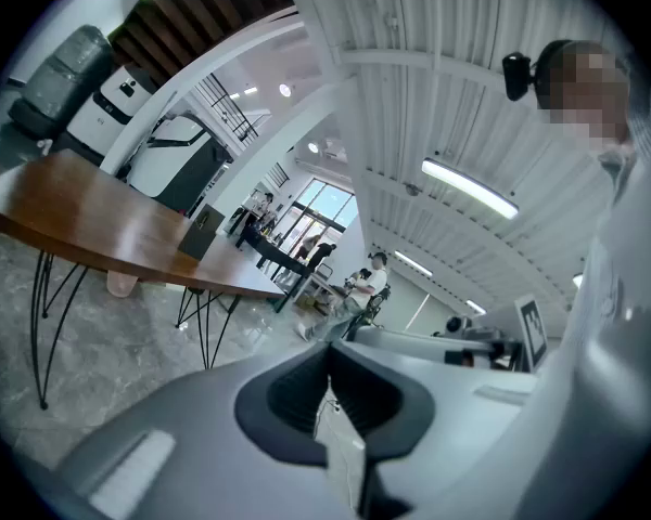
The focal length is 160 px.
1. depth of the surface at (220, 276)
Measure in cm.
48.2 cm
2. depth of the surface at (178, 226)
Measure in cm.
53.0 cm
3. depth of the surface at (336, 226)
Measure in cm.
602.9 cm
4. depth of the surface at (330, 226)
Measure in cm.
608.4 cm
